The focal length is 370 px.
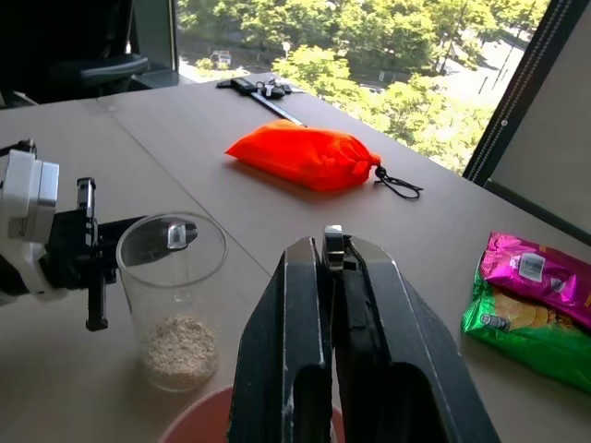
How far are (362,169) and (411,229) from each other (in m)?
0.12

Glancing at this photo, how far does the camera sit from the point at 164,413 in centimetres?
26.2

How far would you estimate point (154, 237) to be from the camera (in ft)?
0.82

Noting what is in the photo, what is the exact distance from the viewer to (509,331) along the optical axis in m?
0.35

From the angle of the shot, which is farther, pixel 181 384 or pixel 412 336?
pixel 181 384

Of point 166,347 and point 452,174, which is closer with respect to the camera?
point 166,347

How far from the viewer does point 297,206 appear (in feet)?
1.60

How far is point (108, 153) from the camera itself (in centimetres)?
54.1

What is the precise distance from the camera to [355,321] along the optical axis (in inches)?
2.56

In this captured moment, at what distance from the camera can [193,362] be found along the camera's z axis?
0.899 ft

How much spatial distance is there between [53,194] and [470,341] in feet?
1.23

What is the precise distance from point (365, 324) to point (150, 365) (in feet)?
0.83

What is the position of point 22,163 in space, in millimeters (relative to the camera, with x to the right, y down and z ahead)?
(-155, -34, 209)

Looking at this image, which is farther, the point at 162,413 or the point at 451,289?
the point at 451,289

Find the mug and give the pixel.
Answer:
[174,277]

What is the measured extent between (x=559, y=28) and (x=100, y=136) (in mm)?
827

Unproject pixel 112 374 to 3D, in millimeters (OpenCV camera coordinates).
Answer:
(-135, 116, 276)

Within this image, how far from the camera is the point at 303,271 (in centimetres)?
7.5
